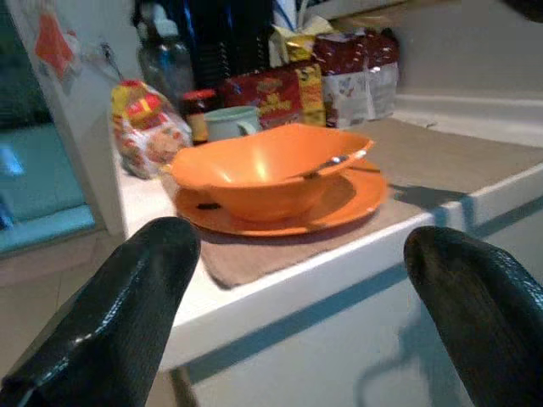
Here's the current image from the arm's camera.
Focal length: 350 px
How much deeper does the spot at (311,43) sit in the image than the spot at (272,214)? In centimeters, please. A rough figure will do.
Answer:
36 centimetres
ok so the spot at (263,356) and the spot at (162,303), which one is further away from the camera in this shot
Answer:
the spot at (263,356)
which is nearer, the spot at (450,216) or the spot at (480,147)
Answer:
the spot at (450,216)
Find the distance between the spot at (439,274) and the camera. In centimeters, please. A rough figure will do.
Answer:
9 centimetres
I need the actual distance from the spot at (263,356) to the spot at (480,147), not the on-screen one. In centimeters, please. A rough figure will do.
Answer:
37 centimetres
How distant is the spot at (311,43) from the spot at (162,303)? In centimeters, please. A rough figure will do.
Answer:
68 centimetres
